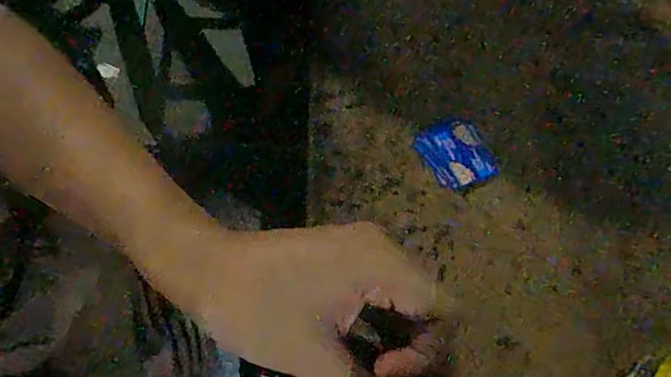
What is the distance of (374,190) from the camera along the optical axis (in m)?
0.424

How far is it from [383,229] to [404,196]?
0.104 feet

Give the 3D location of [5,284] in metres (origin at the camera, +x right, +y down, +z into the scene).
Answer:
(-0.178, 0.052, 0.278)

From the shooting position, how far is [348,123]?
43.2 cm

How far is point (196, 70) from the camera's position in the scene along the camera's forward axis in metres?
0.412

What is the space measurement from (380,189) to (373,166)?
0.063 feet

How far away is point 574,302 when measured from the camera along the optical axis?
38.4cm

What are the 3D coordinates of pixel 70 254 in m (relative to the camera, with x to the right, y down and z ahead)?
(-0.151, 0.037, 0.293)

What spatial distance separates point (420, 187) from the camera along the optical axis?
418mm

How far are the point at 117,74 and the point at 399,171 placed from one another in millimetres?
232

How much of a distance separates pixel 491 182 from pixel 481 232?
0.130 feet

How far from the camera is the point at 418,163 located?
0.421 meters

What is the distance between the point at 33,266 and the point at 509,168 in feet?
1.089

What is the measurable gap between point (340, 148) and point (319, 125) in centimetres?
2.6

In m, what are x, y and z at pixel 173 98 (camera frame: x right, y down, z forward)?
(-0.129, -0.072, 0.415)

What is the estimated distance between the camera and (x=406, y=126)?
1.400ft

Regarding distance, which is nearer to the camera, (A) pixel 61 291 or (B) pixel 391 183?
(A) pixel 61 291

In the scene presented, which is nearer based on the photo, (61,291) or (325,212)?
(61,291)

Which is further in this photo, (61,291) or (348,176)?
(348,176)

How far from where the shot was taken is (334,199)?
16.81 inches

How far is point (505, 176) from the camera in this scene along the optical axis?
0.410m
